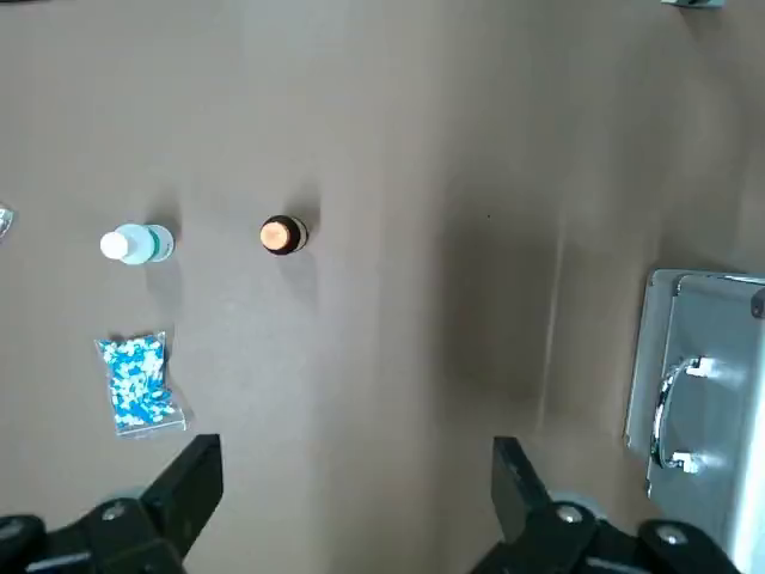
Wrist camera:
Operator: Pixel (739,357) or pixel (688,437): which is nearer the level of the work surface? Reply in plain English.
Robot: The one that's lower is pixel (688,437).
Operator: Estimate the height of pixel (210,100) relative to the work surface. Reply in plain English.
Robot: Measured up from the work surface, pixel (210,100) is at 0.000 m.
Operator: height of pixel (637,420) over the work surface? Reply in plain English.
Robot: Pixel (637,420) is 0.034 m above the work surface.
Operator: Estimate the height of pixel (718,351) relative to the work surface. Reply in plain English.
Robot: Pixel (718,351) is 0.212 m above the work surface.
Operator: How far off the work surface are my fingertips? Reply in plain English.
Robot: The fingertips are 0.449 m off the work surface.
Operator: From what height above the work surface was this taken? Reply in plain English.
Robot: The camera is 0.598 m above the work surface.
